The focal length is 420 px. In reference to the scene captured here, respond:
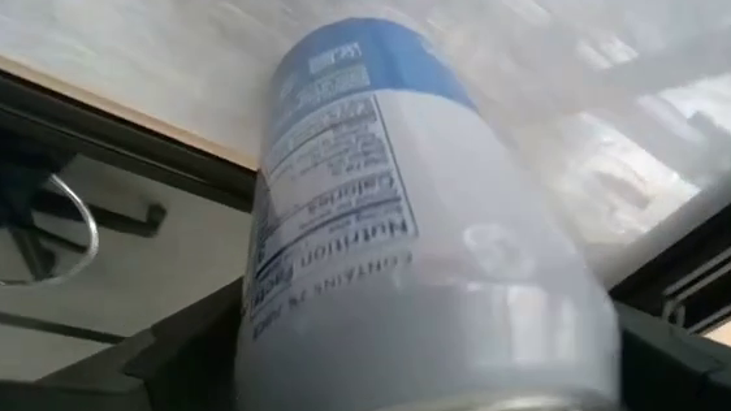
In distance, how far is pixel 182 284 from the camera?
0.719 feet

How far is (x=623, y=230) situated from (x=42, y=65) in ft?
0.89

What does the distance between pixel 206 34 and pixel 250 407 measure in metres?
0.12

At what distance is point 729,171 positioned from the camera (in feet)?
0.69

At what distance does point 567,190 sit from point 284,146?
0.16 metres

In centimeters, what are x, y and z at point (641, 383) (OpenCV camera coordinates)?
(4.6, 3.0, 7.0)

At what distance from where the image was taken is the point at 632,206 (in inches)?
8.65

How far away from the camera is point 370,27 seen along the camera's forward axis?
124 millimetres

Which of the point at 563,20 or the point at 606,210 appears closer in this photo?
the point at 563,20

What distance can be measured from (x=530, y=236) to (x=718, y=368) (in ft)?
0.11

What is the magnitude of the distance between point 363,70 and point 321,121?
0.066ft

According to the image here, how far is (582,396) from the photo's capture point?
62 mm

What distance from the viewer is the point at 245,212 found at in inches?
7.49

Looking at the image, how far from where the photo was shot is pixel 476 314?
64mm

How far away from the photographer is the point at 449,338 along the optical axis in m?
0.06

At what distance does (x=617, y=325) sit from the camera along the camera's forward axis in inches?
2.90

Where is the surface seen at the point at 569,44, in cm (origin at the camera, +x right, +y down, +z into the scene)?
(7.7, -6.1, 16.3)

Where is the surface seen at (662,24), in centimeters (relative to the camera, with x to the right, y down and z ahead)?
(11.2, -6.8, 16.1)

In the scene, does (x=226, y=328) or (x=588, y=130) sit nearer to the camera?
(x=226, y=328)

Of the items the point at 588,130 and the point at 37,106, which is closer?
the point at 37,106

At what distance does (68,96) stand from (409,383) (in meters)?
0.16

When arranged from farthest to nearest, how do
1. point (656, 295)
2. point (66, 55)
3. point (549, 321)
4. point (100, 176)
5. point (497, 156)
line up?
1. point (656, 295)
2. point (100, 176)
3. point (66, 55)
4. point (497, 156)
5. point (549, 321)

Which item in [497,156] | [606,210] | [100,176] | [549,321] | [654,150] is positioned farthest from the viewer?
[606,210]
